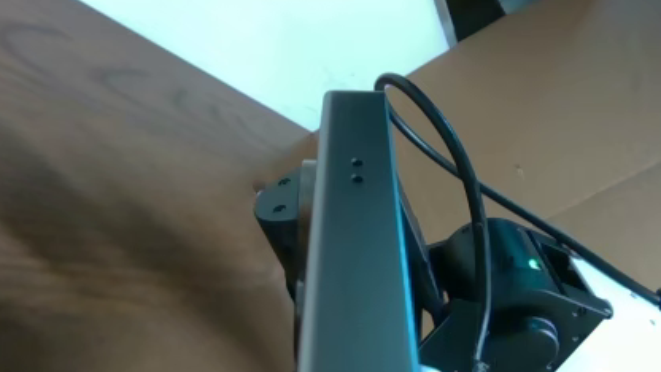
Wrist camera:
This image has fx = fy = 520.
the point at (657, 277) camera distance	91.6 centimetres
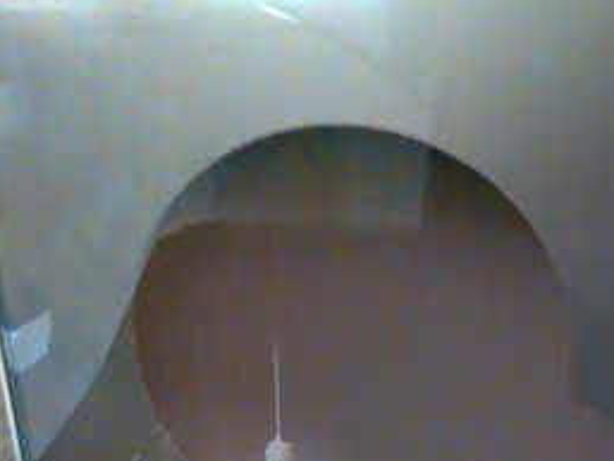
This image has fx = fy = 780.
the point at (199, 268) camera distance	8.5 centimetres
